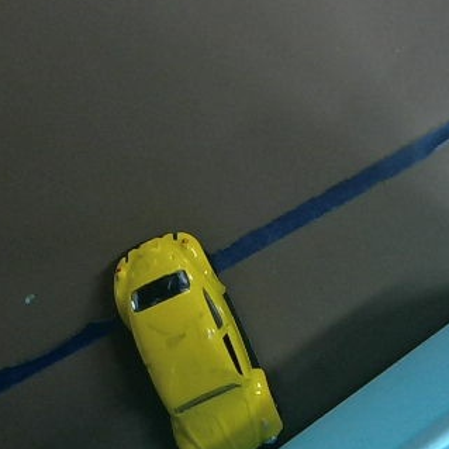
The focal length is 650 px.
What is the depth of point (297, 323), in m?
0.307
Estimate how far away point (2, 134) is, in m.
0.305
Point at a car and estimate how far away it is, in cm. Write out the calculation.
Location: (194, 351)
Edge pixels: (147, 370), (239, 329)
Apparent size = √((239 − 147)² + (370 − 329)²) = 101 px
Real size ≈ 4.2 cm
Distance from the camera = focal length × real size / apparent size = 650 × 4.2 / 101 = 27.0 cm
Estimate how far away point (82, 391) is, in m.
0.304
